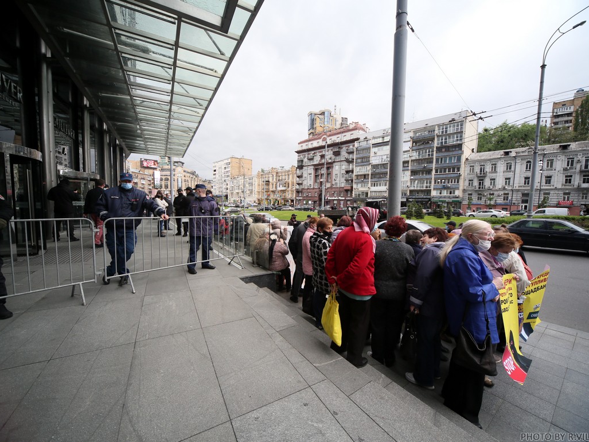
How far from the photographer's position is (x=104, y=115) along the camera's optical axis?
39.9ft

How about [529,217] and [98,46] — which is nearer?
[98,46]

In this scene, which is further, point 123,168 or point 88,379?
point 123,168

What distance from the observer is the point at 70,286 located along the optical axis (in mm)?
4182

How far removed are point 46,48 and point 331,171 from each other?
6782 cm

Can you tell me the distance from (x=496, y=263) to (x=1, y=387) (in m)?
5.06

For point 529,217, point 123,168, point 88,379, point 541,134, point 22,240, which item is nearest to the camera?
point 88,379

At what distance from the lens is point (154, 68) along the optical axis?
7.71 m

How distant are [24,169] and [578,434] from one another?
11146 millimetres

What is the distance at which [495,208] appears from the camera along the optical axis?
4838 cm

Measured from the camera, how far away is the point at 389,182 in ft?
15.9

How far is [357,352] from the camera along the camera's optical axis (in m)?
2.82

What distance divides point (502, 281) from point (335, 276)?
70.7 inches

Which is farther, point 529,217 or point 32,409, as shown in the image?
point 529,217

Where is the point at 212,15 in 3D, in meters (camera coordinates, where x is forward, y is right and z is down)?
(5.50, -1.86, -4.64)

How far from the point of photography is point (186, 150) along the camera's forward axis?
18.8m

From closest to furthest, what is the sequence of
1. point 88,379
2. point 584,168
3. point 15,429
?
1. point 15,429
2. point 88,379
3. point 584,168

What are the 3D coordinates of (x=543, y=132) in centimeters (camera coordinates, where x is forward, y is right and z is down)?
(5470, 5480, -1944)

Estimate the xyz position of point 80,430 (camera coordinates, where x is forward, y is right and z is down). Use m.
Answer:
(1.64, -1.46, 1.42)

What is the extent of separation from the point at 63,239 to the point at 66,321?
741cm

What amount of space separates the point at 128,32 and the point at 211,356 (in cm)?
779

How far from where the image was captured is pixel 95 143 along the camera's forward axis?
14.3 m

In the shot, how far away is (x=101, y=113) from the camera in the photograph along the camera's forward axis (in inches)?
460
